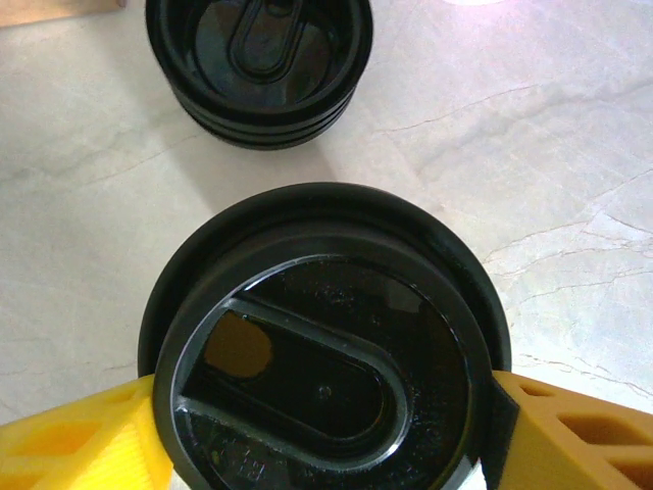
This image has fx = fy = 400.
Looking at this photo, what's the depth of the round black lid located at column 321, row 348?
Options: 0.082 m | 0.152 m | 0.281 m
0.082 m
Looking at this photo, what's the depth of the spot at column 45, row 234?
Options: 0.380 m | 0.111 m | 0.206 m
0.206 m
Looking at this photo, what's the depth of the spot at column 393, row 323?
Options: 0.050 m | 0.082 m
0.082 m
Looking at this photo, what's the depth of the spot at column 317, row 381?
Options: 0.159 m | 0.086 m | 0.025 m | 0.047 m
0.086 m
